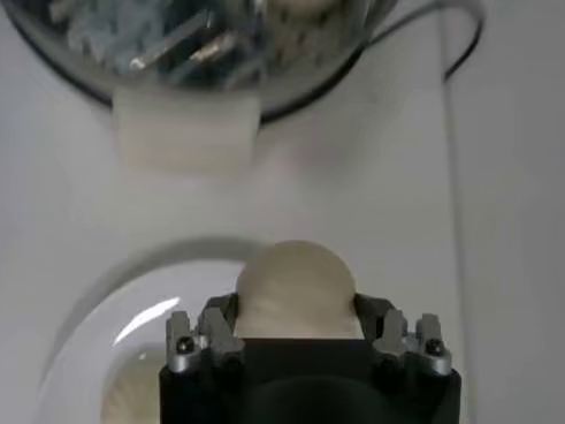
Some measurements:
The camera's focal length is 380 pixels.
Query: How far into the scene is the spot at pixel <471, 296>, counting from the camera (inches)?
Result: 19.0
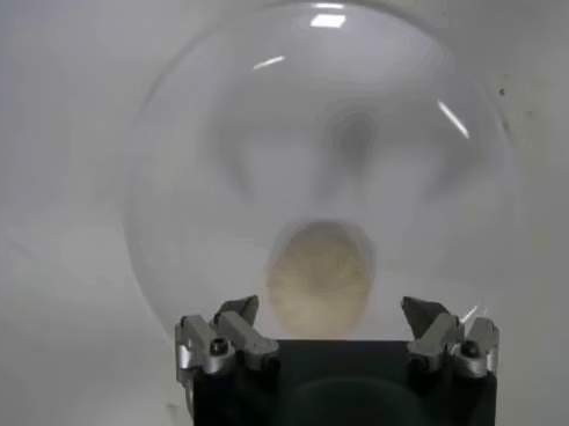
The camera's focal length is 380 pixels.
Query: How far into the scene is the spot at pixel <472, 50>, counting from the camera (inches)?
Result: 12.5
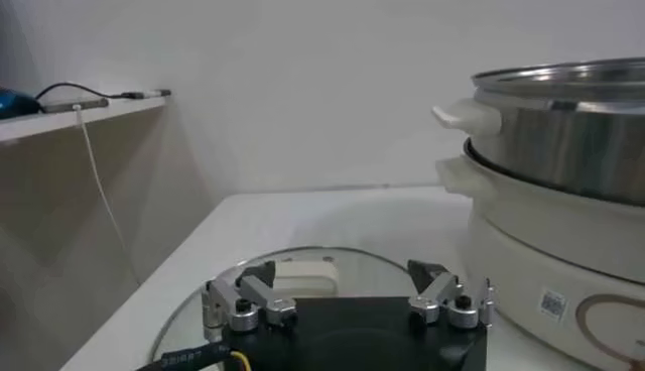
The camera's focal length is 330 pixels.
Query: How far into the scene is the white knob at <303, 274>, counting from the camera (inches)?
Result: 11.8
